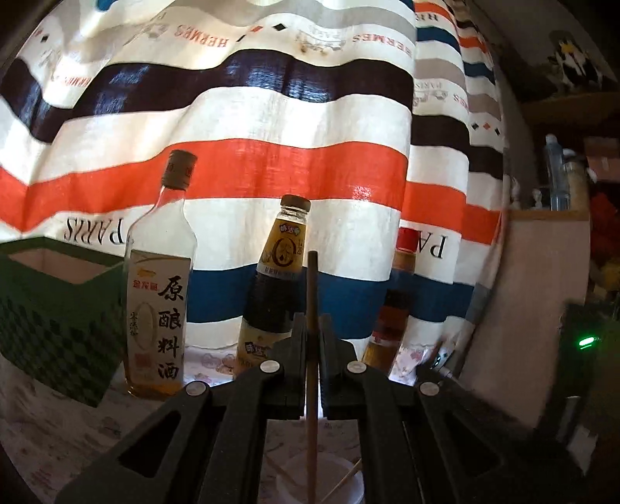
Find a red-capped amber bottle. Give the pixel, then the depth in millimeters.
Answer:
(391, 306), 328 millimeters

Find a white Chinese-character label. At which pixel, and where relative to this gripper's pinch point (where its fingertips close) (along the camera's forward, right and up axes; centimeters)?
(159,302), offset (5.2, -13.5, -0.5)

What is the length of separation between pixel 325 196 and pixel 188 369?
28.2 cm

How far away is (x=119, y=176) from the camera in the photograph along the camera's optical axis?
0.211 m

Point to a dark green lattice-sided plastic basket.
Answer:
(58, 310)

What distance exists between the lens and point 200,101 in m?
0.207

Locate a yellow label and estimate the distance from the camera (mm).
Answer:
[282, 252], 246 mm

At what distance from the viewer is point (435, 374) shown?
344 millimetres

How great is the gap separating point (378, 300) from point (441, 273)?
139 mm

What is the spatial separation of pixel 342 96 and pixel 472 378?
1.579 ft

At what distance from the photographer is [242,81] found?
0.208 m

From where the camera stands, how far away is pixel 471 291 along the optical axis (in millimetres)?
349

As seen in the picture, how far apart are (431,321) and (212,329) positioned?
315 mm

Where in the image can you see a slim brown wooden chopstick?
(312, 295)

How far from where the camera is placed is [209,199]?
228 millimetres

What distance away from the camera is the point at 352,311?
24.0 centimetres

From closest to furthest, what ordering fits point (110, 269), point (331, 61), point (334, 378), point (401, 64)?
point (334, 378) → point (110, 269) → point (401, 64) → point (331, 61)

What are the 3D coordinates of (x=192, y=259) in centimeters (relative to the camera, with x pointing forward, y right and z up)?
(20.1, -10.8, 0.0)

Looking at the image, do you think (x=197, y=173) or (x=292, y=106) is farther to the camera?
(x=292, y=106)

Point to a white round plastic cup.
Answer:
(295, 481)

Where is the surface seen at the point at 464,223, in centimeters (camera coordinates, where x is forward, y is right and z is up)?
(34.5, 26.9, 6.1)

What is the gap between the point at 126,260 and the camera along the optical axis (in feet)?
0.545

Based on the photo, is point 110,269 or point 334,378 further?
point 110,269
